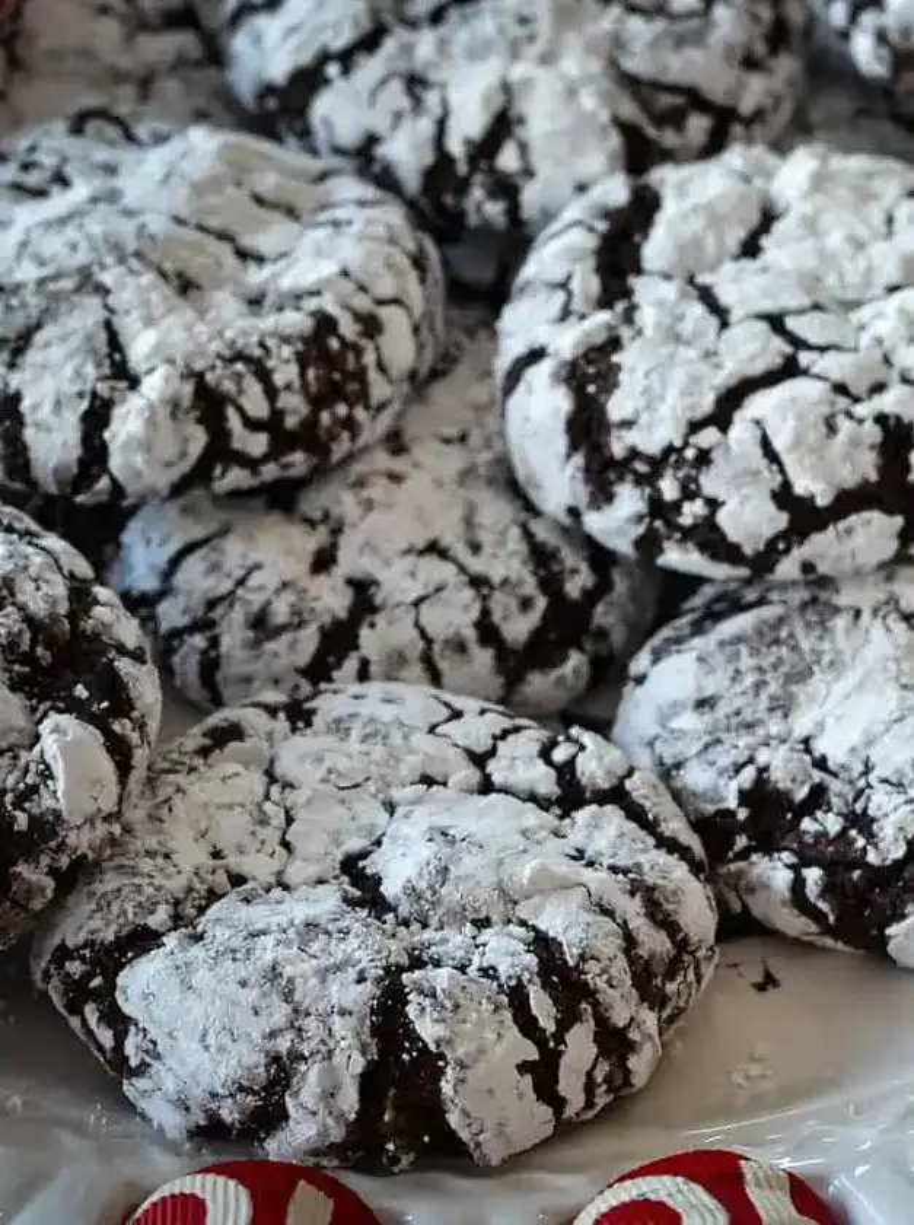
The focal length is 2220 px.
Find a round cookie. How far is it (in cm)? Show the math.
Pixel: (384, 928)
Edges: (34, 963), (710, 904)
Size in pixels = √((710 - 34)² + (963 - 904)²) = 679 px
Real size ≈ 6.4 cm
Distance from the camera = focal length × real size / size in pixels = 2220 × 6.4 / 679 = 20.9 cm
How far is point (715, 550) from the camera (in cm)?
23.3
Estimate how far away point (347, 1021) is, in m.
0.200
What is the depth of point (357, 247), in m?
0.256
